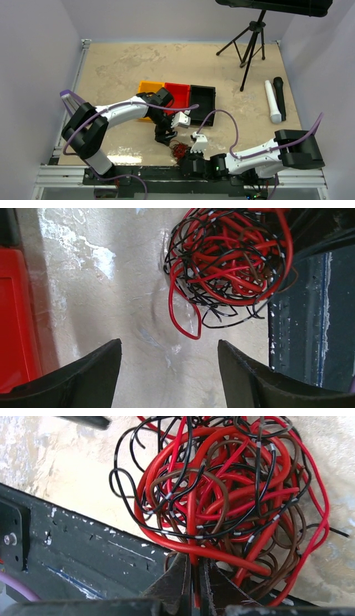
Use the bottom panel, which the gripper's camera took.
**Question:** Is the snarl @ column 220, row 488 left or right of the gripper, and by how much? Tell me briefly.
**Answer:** Estimate: 10 mm right.

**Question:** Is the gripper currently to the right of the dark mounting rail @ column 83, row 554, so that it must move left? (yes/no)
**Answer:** Yes

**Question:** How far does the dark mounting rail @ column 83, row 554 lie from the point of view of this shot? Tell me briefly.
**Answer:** Roughly 225 mm.

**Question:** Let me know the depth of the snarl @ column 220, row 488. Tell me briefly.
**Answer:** 105 mm or so.

